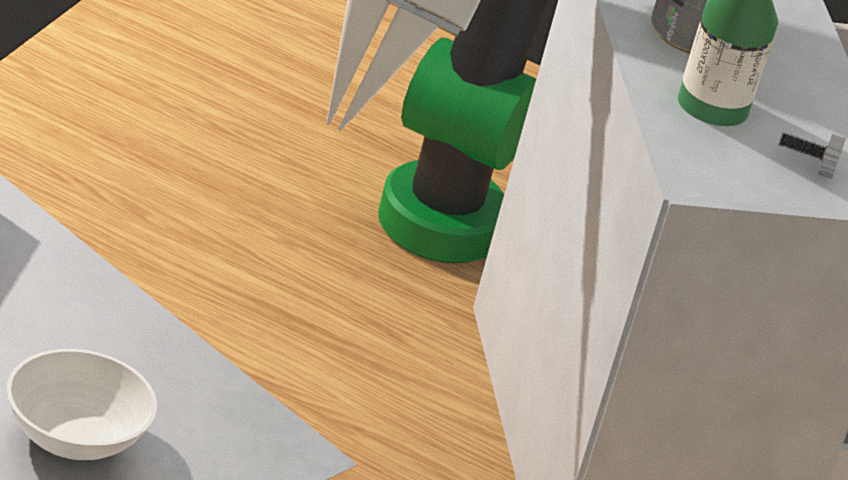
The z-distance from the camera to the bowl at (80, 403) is 2.49 metres.
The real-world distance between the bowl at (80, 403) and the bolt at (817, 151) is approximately 0.58 metres.
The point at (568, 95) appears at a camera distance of 2.49 metres.
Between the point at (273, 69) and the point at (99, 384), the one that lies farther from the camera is the point at (273, 69).
